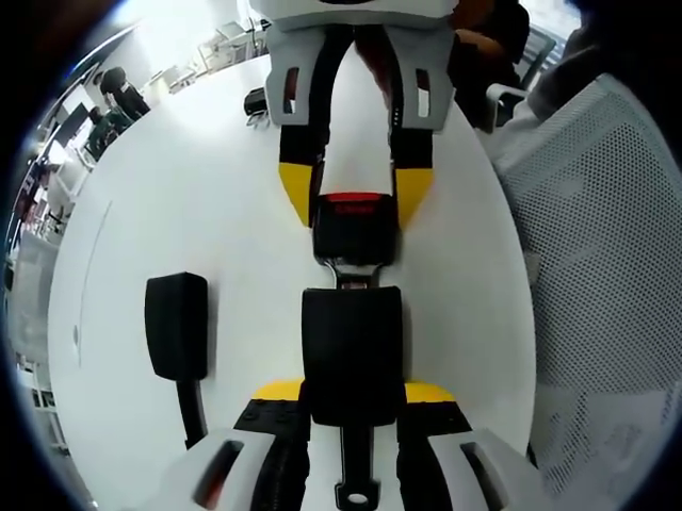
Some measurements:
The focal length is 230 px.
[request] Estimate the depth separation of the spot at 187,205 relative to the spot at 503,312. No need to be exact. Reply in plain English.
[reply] Depth-wise, the spot at 187,205 exceeds the spot at 503,312 by 4 centimeters.
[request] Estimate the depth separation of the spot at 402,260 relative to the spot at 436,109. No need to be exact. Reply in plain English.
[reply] Depth-wise, the spot at 402,260 exceeds the spot at 436,109 by 6 centimeters.
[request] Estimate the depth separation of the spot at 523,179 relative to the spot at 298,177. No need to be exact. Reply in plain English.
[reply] Depth-wise, the spot at 523,179 exceeds the spot at 298,177 by 3 centimeters.
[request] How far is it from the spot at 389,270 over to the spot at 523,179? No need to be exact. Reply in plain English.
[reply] The direct distance between the spot at 389,270 and the spot at 523,179 works out to 16 centimeters.
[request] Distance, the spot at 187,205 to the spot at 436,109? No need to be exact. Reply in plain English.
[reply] The distance of the spot at 187,205 from the spot at 436,109 is about 22 centimeters.
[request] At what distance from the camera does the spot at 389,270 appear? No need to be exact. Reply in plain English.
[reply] From where the picture was taken, the spot at 389,270 is about 14 centimeters away.
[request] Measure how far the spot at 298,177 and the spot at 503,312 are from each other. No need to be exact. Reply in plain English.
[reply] The estimated distance from the spot at 503,312 to the spot at 298,177 is 16 centimeters.
